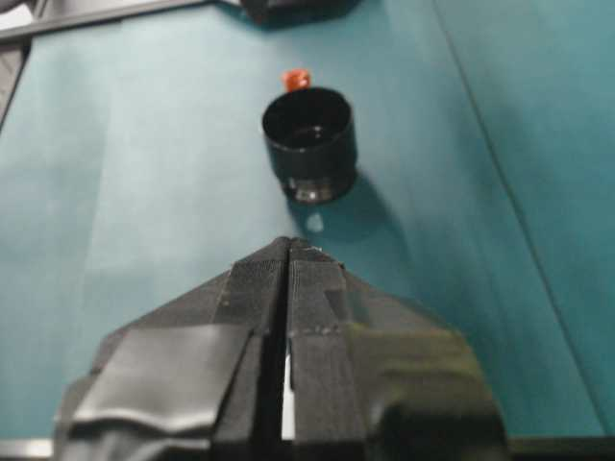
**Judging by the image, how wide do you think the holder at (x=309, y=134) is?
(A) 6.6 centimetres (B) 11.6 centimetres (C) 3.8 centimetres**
A

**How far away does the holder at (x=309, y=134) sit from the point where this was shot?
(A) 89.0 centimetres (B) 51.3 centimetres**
B

